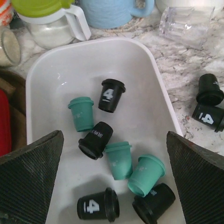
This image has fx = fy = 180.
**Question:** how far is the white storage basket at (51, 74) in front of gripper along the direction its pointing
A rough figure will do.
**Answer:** 13 centimetres.

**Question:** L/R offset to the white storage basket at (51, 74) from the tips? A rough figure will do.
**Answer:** Left 9 centimetres.

